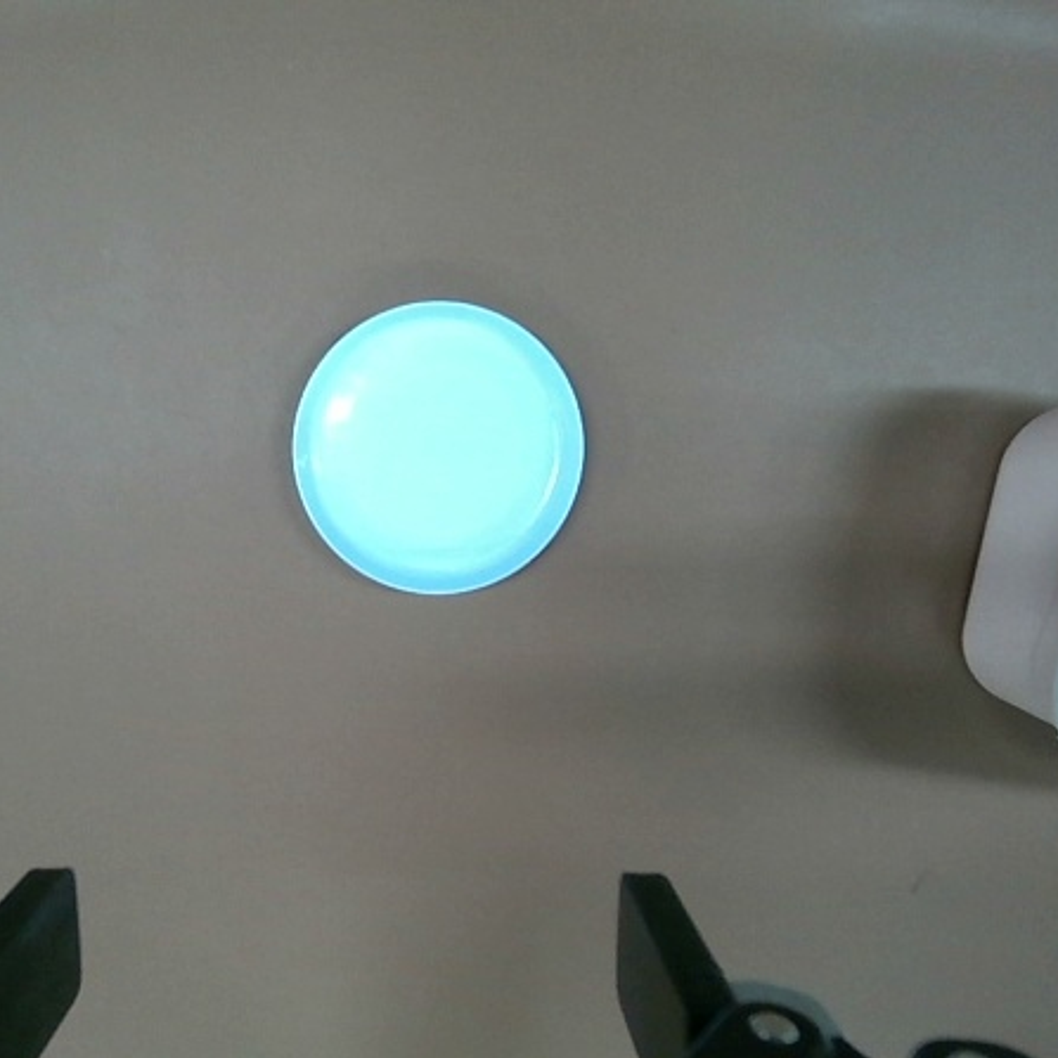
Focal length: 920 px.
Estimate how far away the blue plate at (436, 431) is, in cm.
58.5
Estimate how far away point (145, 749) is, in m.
0.632
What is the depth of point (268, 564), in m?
0.615
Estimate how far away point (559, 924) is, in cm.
64.8
